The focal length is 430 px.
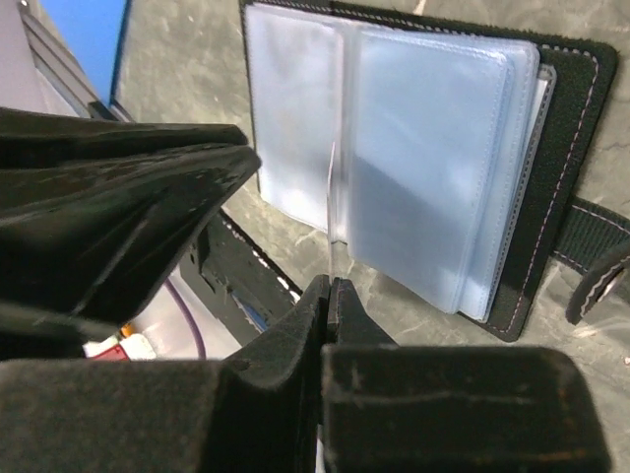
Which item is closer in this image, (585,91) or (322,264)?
(585,91)

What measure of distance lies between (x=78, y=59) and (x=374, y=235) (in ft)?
1.219

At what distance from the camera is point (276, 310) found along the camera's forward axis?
304 millimetres

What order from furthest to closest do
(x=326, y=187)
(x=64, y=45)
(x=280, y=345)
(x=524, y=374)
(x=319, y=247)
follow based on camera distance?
(x=64, y=45)
(x=319, y=247)
(x=326, y=187)
(x=280, y=345)
(x=524, y=374)

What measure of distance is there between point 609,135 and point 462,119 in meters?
0.040

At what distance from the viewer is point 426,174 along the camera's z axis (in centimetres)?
14.6

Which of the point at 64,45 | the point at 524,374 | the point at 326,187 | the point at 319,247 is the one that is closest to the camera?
the point at 524,374

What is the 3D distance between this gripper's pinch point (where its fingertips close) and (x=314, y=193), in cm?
6.5

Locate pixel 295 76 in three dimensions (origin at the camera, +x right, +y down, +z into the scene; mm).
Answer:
(-8, -67, 179)

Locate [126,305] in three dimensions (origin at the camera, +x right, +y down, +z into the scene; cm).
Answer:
(-6.7, 2.5, 15.8)

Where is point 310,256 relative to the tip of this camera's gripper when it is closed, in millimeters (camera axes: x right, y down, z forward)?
(-9, -7, 95)

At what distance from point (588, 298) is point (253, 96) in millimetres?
164

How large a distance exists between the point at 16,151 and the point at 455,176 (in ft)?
0.426

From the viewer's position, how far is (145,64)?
0.316m

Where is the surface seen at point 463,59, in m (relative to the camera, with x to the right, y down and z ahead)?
(0.043, -0.051, 0.119)

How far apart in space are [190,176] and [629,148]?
5.15 inches

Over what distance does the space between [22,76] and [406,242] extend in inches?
23.39

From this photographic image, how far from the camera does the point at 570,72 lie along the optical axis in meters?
0.106

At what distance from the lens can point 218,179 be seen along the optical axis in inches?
6.15

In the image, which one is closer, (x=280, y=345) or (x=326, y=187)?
(x=280, y=345)

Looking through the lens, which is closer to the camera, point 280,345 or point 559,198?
point 280,345

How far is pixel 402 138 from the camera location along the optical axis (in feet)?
0.483

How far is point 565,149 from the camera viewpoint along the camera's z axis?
0.113 meters

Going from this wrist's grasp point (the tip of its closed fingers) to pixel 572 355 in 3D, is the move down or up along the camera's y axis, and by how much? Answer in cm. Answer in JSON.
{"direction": "down", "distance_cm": 2.3}

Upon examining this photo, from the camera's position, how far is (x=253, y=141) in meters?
0.225

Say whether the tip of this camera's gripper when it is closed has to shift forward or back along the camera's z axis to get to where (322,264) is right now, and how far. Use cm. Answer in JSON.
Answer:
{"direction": "forward", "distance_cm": 8.8}

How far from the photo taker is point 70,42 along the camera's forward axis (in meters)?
0.404
